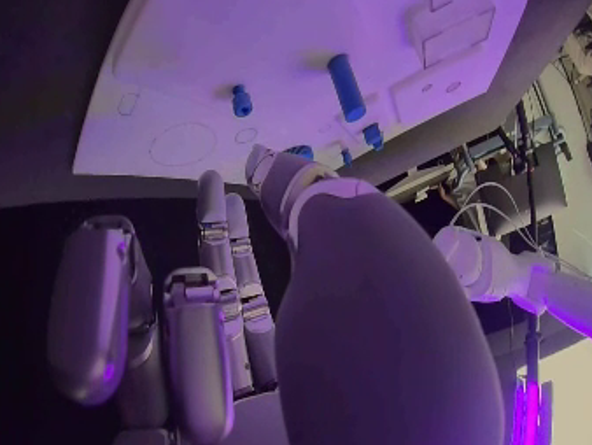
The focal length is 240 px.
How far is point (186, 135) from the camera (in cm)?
18.9
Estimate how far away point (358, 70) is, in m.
0.183
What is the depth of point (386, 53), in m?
0.168
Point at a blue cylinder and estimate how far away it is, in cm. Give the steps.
Location: (342, 76)
Opposite edges: (336, 57), (357, 120)
Apparent size = sqrt((357 - 336)^2 + (120 - 57)^2) = 66 px
True size: about 4.2 cm
Distance from the camera = focal length * true size / apparent size = 240 * 4.2 / 66 = 15.3 cm
